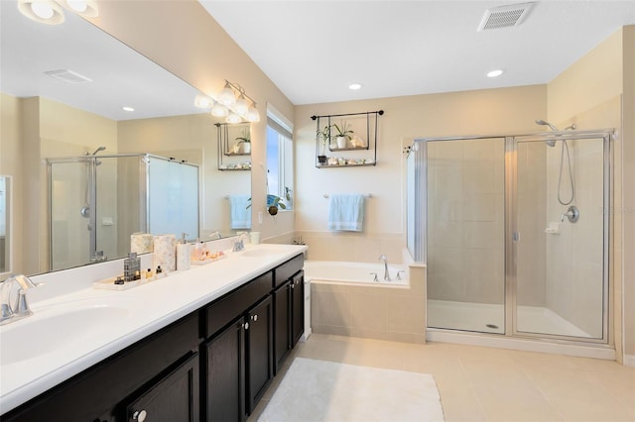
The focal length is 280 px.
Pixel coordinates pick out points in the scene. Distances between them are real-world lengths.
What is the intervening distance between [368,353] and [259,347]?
1.15m

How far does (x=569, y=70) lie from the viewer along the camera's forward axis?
8.95 ft

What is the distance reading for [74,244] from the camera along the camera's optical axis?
1.14 meters

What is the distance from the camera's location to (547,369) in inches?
82.9

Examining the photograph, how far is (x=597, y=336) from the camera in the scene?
2.33 metres

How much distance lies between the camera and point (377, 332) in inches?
102

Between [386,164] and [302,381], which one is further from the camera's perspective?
[386,164]

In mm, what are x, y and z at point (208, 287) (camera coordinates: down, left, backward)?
(326, 461, -1189)

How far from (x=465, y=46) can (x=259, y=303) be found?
2.61m

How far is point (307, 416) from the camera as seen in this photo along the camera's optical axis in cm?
160

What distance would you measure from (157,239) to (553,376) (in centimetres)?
278

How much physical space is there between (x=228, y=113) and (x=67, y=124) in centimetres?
116

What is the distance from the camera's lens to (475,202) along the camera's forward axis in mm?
3053

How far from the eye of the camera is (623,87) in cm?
216

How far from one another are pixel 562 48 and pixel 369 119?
183 cm

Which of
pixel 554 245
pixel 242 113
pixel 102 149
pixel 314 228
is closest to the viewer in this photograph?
pixel 102 149

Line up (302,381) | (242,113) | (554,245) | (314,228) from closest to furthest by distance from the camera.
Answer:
1. (302,381)
2. (242,113)
3. (554,245)
4. (314,228)

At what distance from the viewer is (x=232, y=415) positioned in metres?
1.30

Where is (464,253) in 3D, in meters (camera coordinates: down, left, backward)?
(0.46, -1.62, -3.09)

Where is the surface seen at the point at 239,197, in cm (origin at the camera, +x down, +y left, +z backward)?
(-11, 65, -234)

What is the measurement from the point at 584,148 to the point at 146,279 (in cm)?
354

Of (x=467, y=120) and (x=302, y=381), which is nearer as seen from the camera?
(x=302, y=381)

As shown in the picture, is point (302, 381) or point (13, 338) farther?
point (302, 381)
